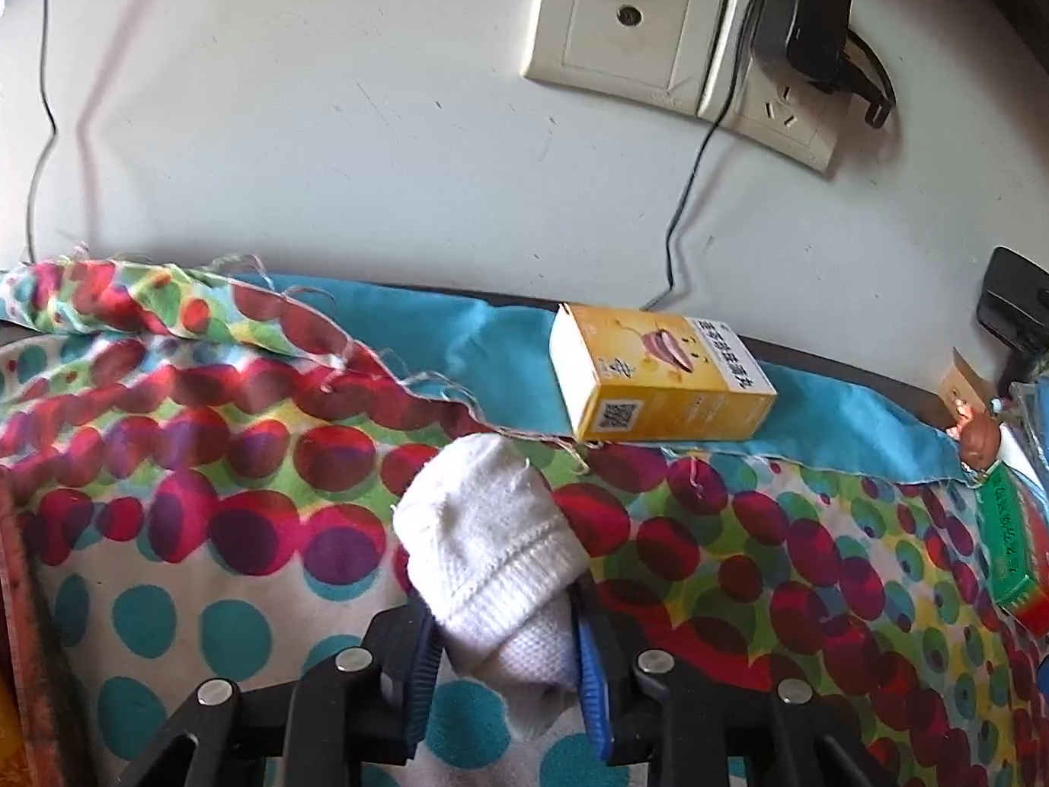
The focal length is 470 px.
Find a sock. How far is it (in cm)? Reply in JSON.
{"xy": [487, 540], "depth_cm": 9.5}
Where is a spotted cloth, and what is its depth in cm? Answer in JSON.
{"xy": [208, 458], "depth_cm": 14.3}
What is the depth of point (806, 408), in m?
0.212
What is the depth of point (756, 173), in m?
0.191
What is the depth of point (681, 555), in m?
0.150
